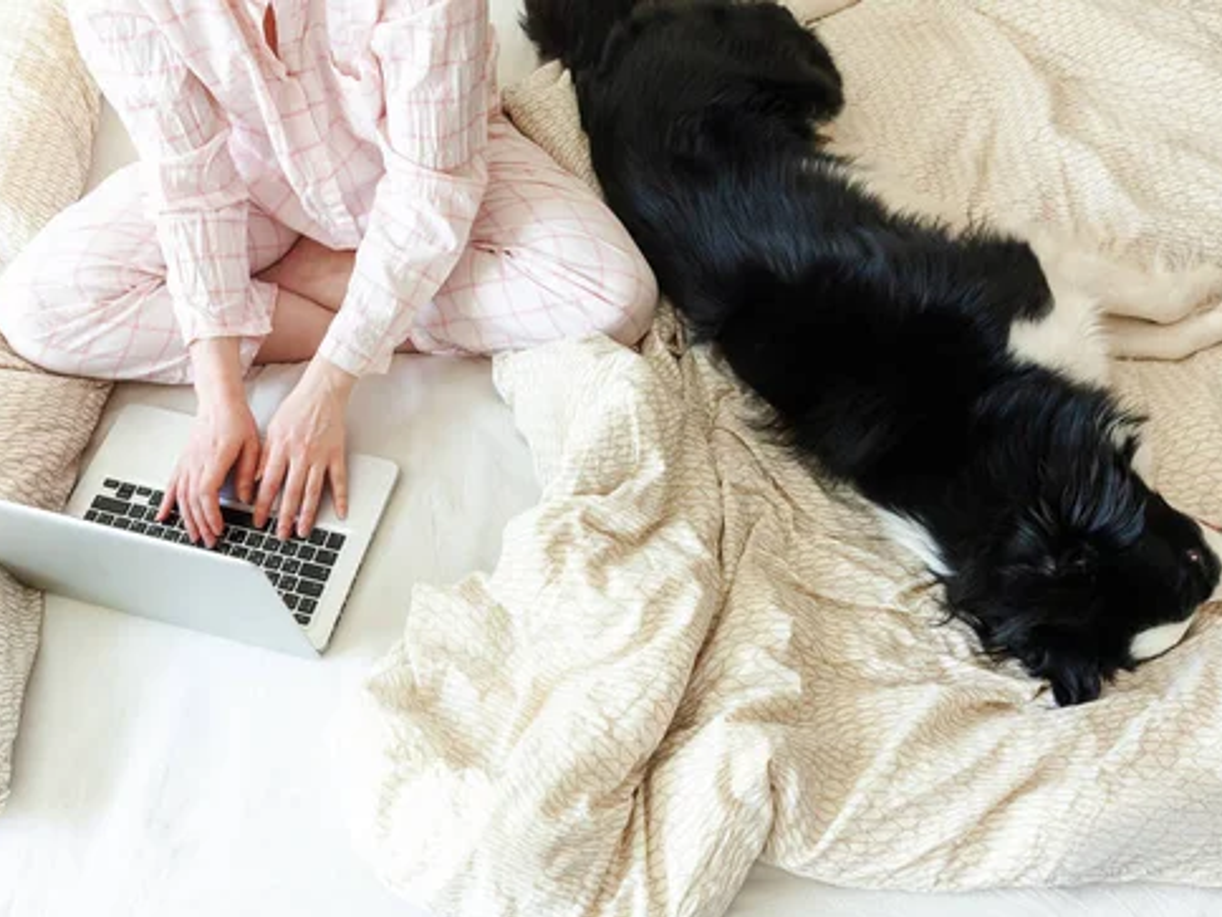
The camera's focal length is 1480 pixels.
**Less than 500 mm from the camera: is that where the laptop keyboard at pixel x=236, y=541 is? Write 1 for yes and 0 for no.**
0

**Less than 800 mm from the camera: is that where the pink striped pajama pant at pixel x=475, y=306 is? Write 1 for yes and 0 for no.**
0

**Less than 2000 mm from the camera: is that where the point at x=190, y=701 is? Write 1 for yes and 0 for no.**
1

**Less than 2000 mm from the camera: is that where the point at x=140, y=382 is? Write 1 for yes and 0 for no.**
1

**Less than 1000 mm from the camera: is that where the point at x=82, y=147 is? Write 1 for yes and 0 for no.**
0

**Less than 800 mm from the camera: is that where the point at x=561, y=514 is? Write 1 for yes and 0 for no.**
0

